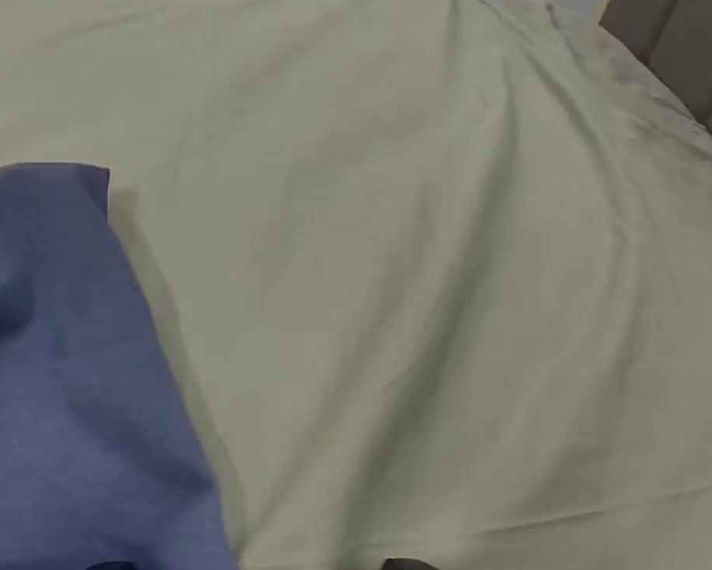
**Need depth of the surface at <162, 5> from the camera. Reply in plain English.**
The photo places the surface at <162, 5> at a depth of 9.4 in.

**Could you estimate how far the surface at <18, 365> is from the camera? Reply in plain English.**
From the viewpoint of this photo, the surface at <18, 365> is 3.8 in away.

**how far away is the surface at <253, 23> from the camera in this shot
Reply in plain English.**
The surface at <253, 23> is at a depth of 9.3 in.

